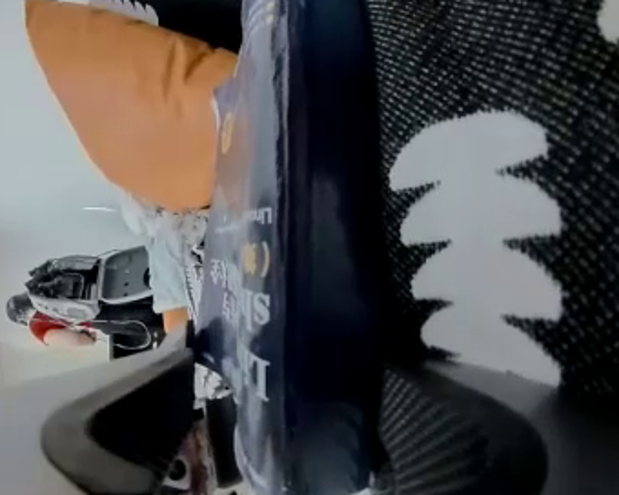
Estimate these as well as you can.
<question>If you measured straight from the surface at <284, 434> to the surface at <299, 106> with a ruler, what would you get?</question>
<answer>0.092 meters</answer>
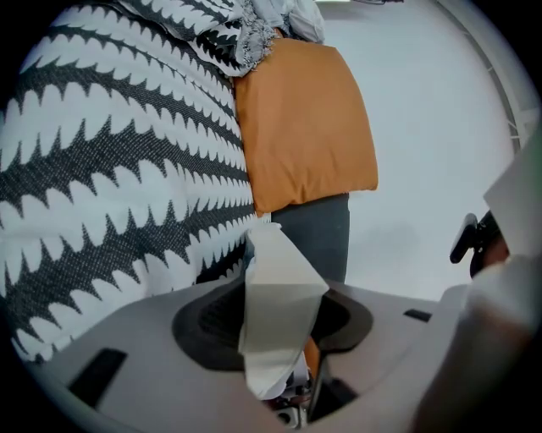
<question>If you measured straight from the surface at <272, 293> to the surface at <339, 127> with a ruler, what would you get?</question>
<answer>0.324 meters</answer>
